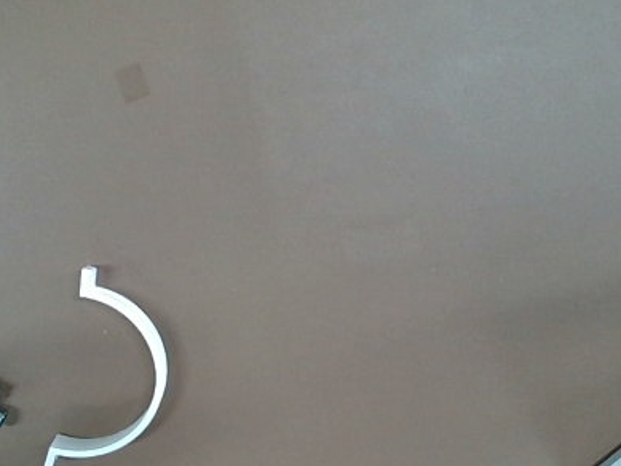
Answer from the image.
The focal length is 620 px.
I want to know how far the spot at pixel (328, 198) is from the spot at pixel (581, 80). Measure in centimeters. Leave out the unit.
23.9

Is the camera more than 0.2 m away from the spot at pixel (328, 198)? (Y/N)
Y

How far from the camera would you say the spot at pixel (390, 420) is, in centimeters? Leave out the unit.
58.0

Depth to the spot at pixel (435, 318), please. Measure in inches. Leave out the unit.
22.7

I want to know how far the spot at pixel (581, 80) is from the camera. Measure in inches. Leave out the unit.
22.6

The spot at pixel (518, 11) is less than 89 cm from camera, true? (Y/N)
Y

